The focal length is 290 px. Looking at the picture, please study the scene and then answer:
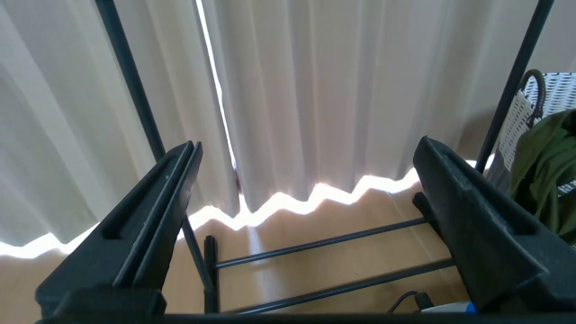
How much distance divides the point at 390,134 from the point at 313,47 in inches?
16.94

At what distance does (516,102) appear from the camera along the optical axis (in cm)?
70.3

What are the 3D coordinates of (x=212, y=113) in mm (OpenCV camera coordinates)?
(-209, -138, 868)

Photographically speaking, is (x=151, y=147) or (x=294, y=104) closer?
(x=151, y=147)

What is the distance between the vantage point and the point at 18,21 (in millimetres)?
661

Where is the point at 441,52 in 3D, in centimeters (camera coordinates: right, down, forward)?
(47.9, -33.3, 90.7)

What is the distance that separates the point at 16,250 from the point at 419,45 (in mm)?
1556

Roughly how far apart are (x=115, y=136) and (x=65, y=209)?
1.232ft

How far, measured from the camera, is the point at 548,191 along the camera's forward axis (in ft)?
1.704

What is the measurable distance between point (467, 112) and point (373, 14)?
533 millimetres

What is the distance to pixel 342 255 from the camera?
3.168ft

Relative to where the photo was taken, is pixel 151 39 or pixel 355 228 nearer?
pixel 151 39

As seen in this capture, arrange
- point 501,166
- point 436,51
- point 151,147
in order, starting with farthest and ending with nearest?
point 436,51
point 501,166
point 151,147

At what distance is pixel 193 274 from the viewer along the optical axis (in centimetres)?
97.1

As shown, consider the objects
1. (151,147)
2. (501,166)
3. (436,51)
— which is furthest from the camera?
(436,51)

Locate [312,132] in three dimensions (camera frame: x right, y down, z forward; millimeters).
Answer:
(94, -97, 1009)

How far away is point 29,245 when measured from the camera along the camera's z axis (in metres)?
1.081

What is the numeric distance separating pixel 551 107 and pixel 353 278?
0.772 meters

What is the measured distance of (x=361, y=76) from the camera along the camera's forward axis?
897 millimetres

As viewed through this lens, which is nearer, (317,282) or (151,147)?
(151,147)

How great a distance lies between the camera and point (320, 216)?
110.3 cm

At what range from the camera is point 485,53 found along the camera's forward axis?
92.7cm

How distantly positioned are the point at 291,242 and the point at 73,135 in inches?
29.22
